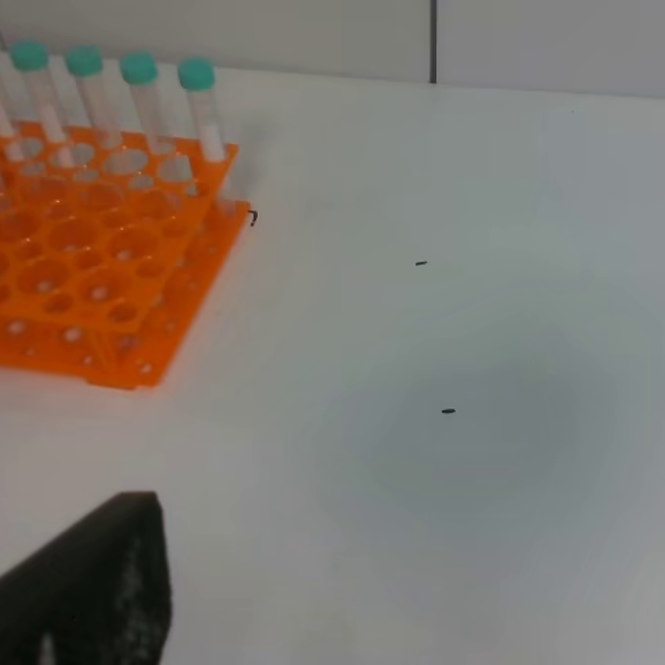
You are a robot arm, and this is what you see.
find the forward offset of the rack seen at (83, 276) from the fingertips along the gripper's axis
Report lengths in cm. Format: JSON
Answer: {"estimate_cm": 35.2}
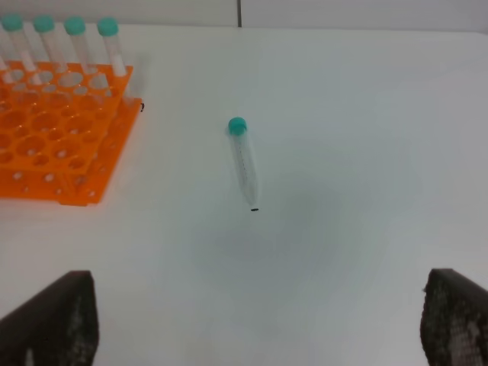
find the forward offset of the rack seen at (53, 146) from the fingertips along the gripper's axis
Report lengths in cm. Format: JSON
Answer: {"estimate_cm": 34.9}
